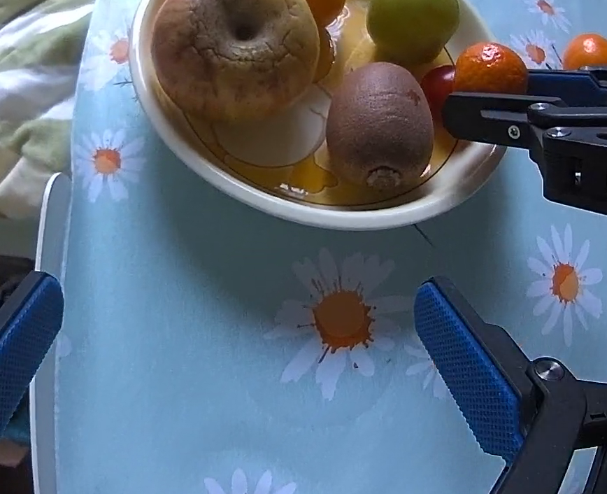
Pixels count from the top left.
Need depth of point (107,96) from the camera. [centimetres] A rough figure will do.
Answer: 20 cm
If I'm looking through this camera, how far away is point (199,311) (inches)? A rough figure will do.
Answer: 7 in
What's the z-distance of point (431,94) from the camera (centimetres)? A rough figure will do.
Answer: 20 cm
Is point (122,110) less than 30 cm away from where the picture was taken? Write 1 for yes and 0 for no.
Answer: 1
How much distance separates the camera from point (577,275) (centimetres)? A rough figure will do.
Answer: 21 cm
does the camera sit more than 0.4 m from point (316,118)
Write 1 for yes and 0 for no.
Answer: 0
